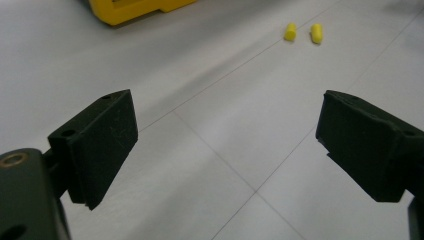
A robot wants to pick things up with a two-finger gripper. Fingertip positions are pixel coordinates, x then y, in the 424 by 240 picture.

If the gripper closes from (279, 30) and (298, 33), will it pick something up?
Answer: Yes

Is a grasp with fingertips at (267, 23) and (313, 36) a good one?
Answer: No

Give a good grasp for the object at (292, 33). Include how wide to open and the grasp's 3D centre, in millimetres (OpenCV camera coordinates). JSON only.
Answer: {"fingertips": [[275, 30], [302, 36]], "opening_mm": 33, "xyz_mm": [92, -104, 258]}

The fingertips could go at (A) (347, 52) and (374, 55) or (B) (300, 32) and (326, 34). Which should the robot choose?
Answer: B

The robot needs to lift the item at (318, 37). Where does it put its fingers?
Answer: [[302, 35], [327, 37]]

